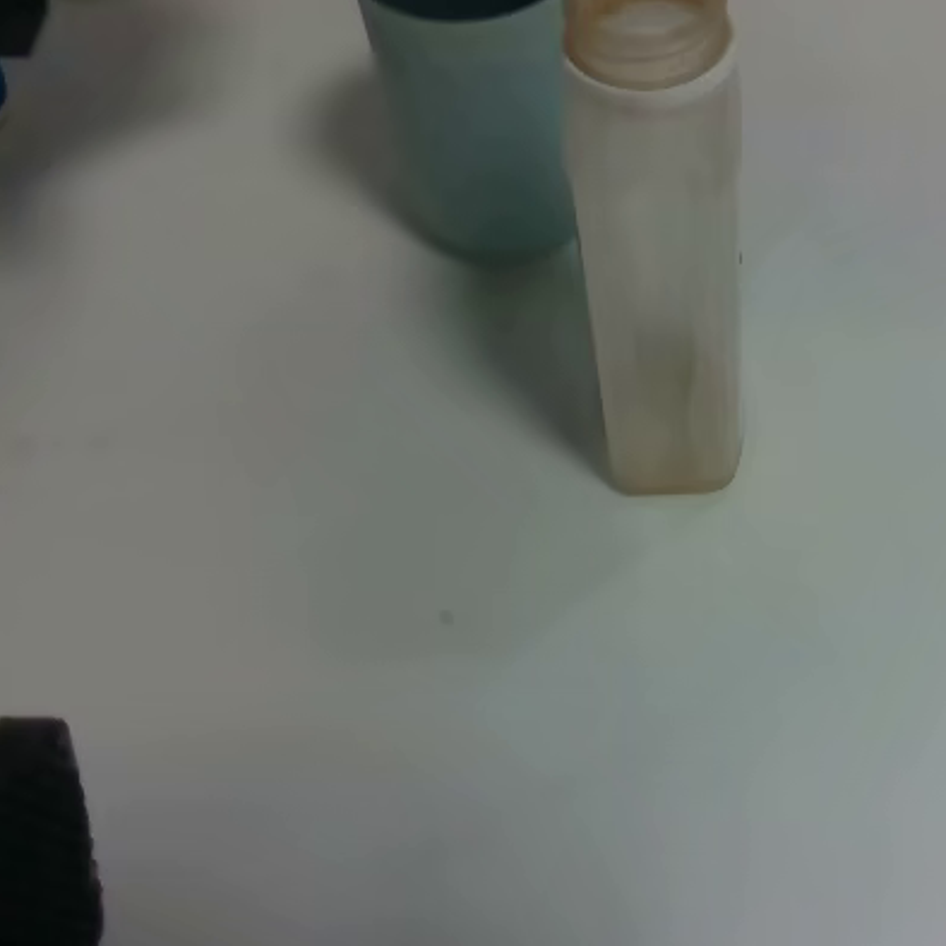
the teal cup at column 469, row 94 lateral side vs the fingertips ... left
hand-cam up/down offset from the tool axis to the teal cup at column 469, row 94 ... up by 13 mm
